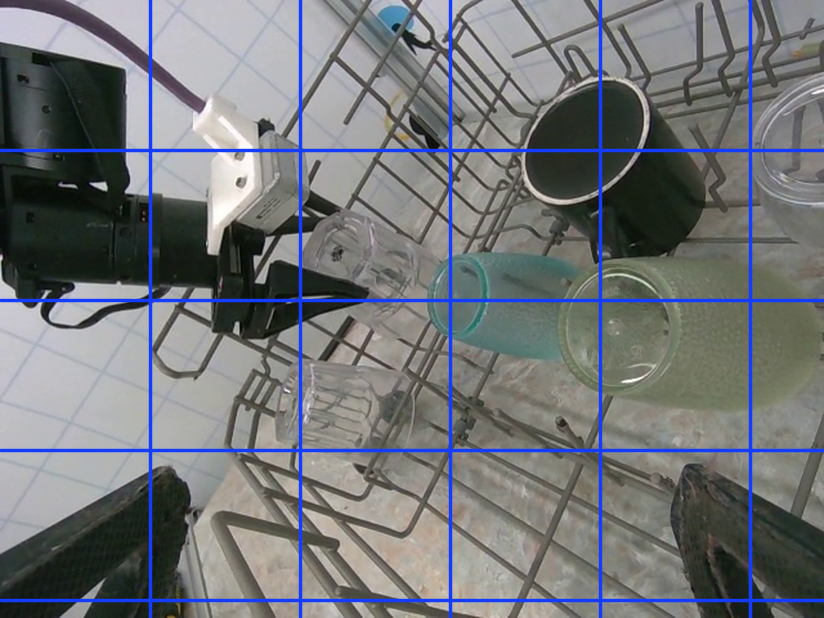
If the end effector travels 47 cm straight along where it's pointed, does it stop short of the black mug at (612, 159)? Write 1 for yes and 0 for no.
0
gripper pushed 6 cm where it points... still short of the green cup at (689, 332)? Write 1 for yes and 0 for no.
1
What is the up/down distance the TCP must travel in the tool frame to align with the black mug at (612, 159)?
up 2.7 cm
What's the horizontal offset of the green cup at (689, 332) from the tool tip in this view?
right 9.7 cm
